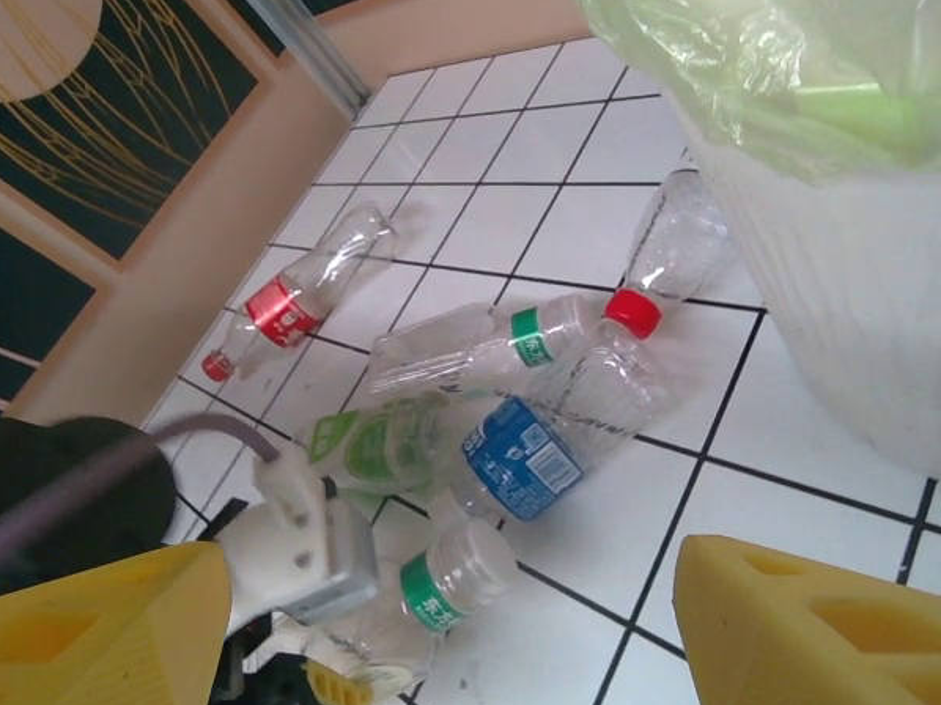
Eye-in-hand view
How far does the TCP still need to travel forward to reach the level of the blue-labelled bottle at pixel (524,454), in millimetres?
213 mm
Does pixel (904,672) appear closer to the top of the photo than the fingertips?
no
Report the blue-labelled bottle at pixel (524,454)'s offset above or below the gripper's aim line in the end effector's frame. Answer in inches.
down: 5.4 in
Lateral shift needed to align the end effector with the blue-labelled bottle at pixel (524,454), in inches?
right: 1.8 in
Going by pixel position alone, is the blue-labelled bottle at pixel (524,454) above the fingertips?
yes
